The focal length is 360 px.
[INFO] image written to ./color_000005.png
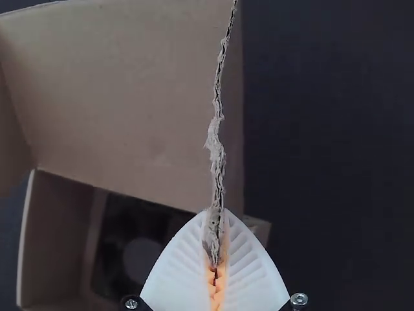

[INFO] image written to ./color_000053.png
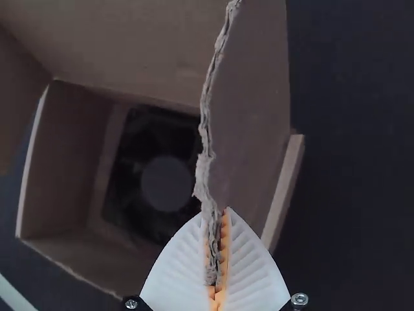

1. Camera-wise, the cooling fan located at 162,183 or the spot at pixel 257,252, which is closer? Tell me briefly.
That would be the spot at pixel 257,252.
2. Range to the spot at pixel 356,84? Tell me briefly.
Maybe 0.248 metres.
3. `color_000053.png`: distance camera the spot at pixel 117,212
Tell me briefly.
Roughly 0.270 metres.
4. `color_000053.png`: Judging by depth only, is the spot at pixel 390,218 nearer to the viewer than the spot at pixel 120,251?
Yep.
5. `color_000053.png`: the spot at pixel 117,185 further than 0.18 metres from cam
Yep.
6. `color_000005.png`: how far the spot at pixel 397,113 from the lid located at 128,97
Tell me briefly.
0.213 metres
